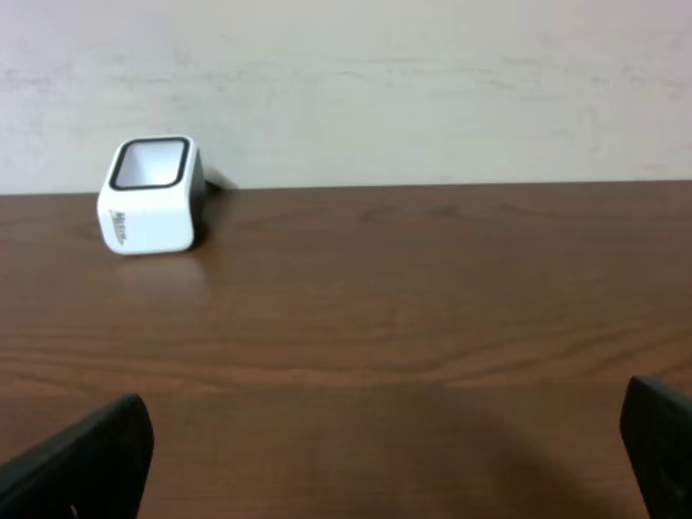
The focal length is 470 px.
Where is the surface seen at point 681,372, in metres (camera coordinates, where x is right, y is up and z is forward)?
(0.234, -0.079, 0.310)

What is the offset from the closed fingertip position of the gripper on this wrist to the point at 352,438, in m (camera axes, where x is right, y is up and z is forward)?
(-0.001, -0.075, 0.190)

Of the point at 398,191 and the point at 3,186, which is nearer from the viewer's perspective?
the point at 398,191

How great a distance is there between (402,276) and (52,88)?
0.474 metres

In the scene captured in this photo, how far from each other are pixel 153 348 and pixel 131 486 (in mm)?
296

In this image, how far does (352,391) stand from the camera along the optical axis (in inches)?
12.52

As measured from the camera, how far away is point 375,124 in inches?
22.54

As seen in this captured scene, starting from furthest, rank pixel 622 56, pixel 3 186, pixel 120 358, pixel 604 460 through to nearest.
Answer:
pixel 3 186, pixel 622 56, pixel 120 358, pixel 604 460

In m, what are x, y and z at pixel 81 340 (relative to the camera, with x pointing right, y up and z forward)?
(-0.207, -0.064, 0.379)

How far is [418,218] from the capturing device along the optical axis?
1.738 feet

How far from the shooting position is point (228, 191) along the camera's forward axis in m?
0.618

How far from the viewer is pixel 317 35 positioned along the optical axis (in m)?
0.525

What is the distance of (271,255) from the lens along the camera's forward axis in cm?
47.4

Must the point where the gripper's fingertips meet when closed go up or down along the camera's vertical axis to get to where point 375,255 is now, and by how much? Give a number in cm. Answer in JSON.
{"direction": "up", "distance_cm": 3.8}

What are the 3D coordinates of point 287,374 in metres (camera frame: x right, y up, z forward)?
(-0.041, -0.081, 0.335)

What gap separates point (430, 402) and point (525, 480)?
7.4 cm

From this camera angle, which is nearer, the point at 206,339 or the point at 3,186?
the point at 206,339

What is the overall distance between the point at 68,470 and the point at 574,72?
60.7 centimetres

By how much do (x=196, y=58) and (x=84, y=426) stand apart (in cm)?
54.4

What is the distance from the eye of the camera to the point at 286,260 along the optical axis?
0.467 m

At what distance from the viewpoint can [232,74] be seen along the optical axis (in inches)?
21.70

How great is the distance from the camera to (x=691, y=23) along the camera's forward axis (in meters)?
0.498

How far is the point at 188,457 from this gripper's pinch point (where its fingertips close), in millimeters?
227

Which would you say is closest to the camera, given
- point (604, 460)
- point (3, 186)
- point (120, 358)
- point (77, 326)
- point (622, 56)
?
point (604, 460)

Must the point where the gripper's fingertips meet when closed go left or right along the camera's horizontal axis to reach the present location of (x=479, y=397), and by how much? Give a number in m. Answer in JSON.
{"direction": "right", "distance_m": 0.083}

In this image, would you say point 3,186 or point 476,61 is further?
point 3,186

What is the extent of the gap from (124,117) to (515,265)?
1.598ft
